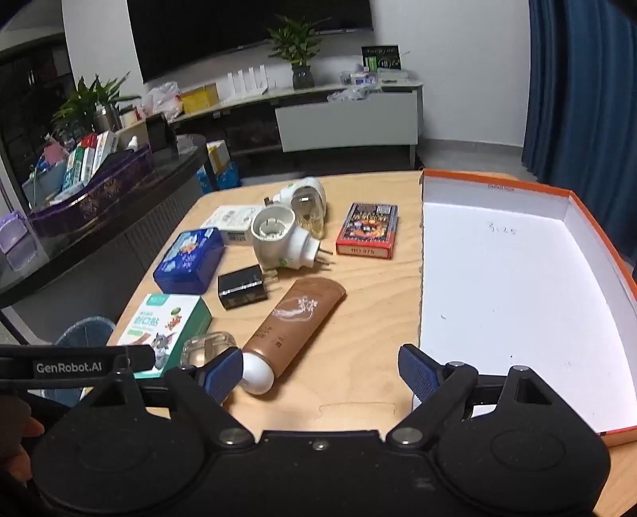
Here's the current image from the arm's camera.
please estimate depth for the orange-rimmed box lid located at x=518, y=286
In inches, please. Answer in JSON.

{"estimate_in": 9.6}

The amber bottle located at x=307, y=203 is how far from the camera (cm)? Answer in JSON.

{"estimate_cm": 33.4}

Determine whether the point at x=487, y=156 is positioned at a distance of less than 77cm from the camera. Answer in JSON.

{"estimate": false}

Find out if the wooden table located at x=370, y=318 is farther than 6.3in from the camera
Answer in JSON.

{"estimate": true}

